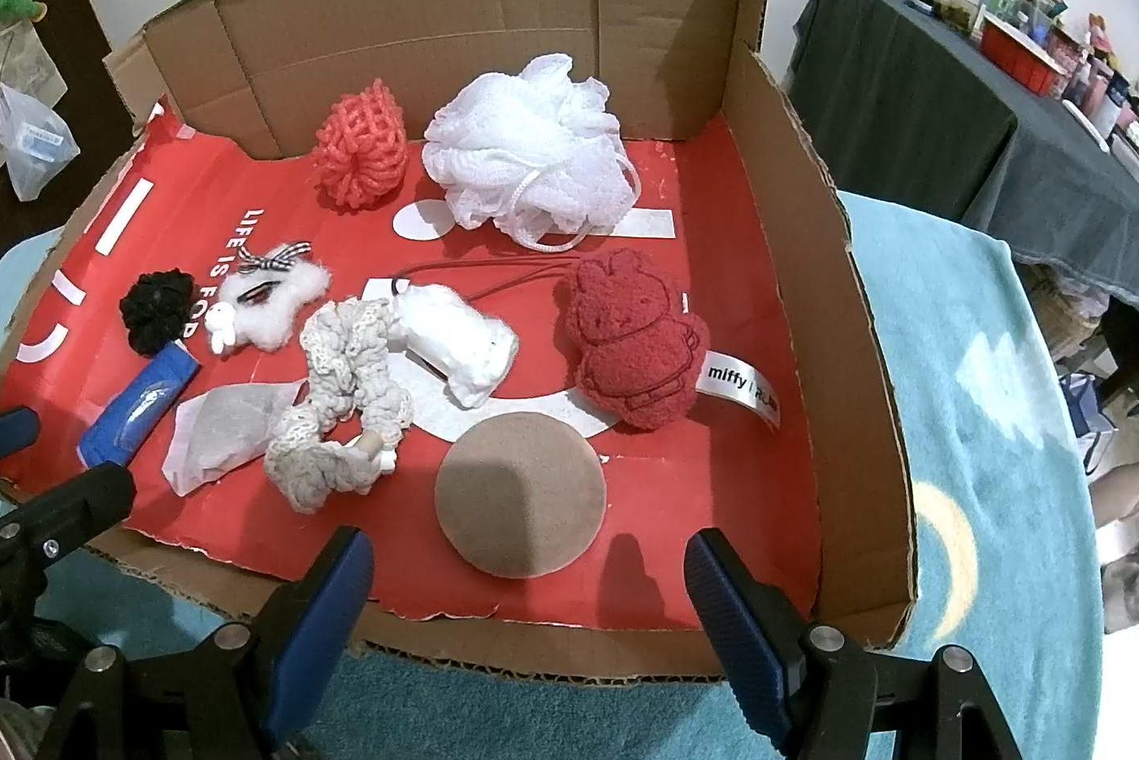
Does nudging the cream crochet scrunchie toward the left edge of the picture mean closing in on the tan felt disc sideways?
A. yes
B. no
B.
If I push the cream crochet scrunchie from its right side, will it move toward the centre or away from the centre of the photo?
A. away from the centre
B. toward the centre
A.
